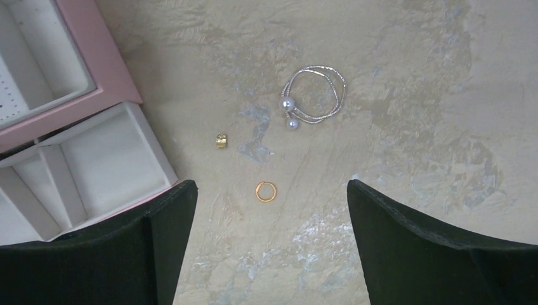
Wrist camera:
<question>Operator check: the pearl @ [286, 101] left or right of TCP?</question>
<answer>Right.</answer>
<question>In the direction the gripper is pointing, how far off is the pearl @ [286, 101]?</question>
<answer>0.135 meters.</answer>
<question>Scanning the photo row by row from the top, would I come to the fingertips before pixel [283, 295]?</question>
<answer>Yes.</answer>
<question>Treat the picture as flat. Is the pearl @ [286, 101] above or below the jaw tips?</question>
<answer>Above.</answer>
